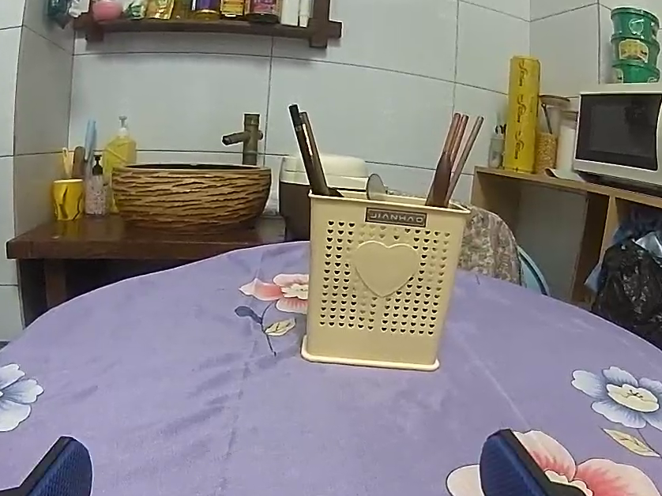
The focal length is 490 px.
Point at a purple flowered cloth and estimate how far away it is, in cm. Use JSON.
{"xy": [284, 480], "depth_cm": 28.6}
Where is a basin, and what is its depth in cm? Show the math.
Location: (189, 191)
Opposite edges: (191, 165), (191, 229)
Size in the image = 229 - 165 = 64 px
Physical size ≈ 13.6 cm
Depth = focal length * physical size / size in the image = 490 * 13.6 / 64 = 104.1 cm
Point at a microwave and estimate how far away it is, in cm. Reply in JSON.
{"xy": [648, 133], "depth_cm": 82.7}
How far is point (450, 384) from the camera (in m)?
0.42
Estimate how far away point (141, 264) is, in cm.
106.0
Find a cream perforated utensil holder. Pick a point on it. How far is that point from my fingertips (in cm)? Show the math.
Where the fingertips would meet: at (284, 426), depth ≈ 13.1 cm
Cream perforated utensil holder: at (380, 279), depth ≈ 42.1 cm
Forward = object depth - fingertip depth = 42.1 - 13.1 = 29.0 cm
Right of the fingertips ≈ 8.3 cm
Down from the fingertips ≈ -5.3 cm
Straight-line distance = sqrt(forward^2 + right^2 + down^2) = sqrt(29.0^2 + 8.3^2 + (-5.3)^2) = 30.6 cm
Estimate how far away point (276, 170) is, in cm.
140.6
